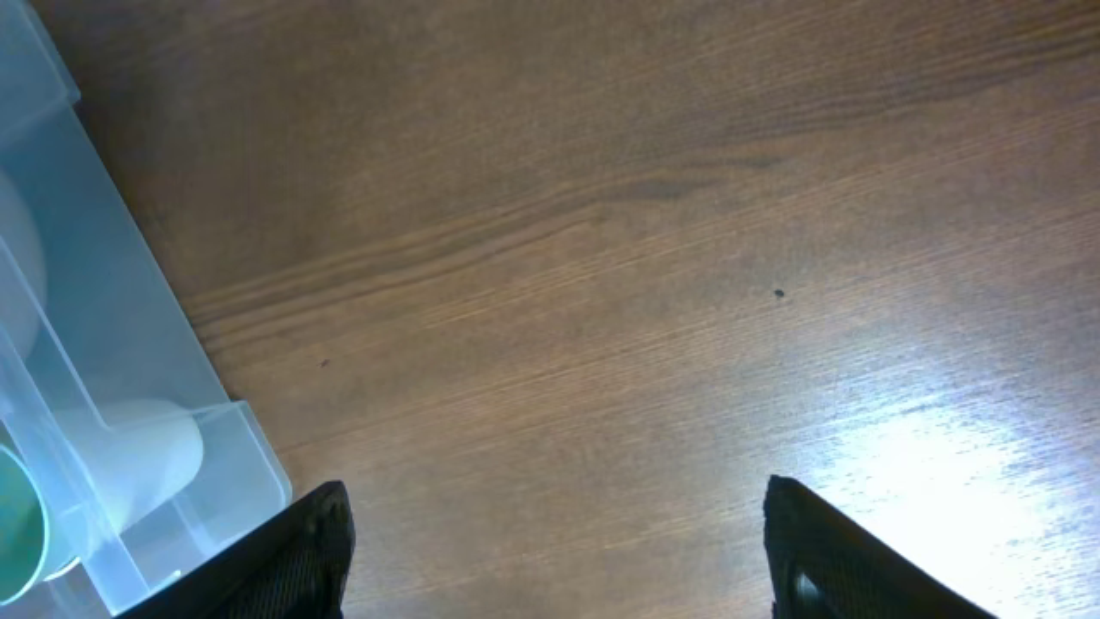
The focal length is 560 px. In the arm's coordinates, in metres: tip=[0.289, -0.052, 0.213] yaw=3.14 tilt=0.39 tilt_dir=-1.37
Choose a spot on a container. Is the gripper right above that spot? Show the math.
Container: pixel (109, 375)
Spot straight below the gripper: (579, 350)
Error right in the image: about -0.290 m
Error up in the image: about -0.021 m
Image right, in the arm's axes = (cos(yaw), sin(yaw)) = (cos(3.14), sin(3.14)) = (-1.000, 0.002)
Image up, in the arm's axes = (-sin(yaw), cos(yaw)) = (-0.002, -1.000)
Move = error right * image right + error up * image up = -0.290 * (-1.000, 0.002) + (-0.021) * (-0.002, -1.000) = (0.290, 0.020) m
Goal = tip + move = (0.289, -0.052) + (0.290, 0.020) = (0.579, -0.032) m
Distance to move = sqrt(0.290^2 + 0.020^2) = 0.291 m
Lined up (within 0.02 m)? 0.291 >= 0.02, so no
